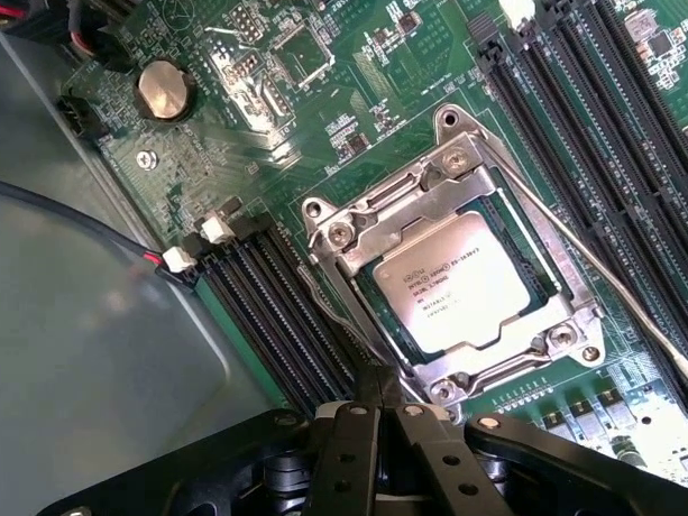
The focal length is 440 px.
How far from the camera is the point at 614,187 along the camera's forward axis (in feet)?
0.450

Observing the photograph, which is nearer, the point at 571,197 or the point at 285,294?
the point at 571,197

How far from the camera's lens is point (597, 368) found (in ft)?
0.510

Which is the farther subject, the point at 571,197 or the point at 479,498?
the point at 571,197

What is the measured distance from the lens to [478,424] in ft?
0.344

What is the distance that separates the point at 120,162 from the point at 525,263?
0.159 meters

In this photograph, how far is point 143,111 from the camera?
16.4cm

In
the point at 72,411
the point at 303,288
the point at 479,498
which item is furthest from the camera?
the point at 303,288

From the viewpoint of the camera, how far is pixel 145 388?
0.464ft

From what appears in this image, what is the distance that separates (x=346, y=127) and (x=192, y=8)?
7.0cm

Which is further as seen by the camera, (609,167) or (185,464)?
(609,167)

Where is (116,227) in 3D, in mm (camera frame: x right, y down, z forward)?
(-88, -12, 169)

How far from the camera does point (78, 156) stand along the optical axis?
6.72 inches

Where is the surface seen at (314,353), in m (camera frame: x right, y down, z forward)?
(-0.012, 0.038, 0.176)

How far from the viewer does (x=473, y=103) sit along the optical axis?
14.4 cm

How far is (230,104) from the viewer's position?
16.2 centimetres

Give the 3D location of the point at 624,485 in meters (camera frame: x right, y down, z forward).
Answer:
(0.050, 0.041, 0.078)

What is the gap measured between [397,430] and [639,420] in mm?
107

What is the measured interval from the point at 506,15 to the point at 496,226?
0.203ft

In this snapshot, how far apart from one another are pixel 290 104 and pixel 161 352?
9.9 centimetres

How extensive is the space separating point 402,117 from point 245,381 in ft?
0.399

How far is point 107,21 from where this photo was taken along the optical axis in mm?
151

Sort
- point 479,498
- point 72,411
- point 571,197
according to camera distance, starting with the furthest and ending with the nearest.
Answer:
point 571,197 > point 72,411 > point 479,498
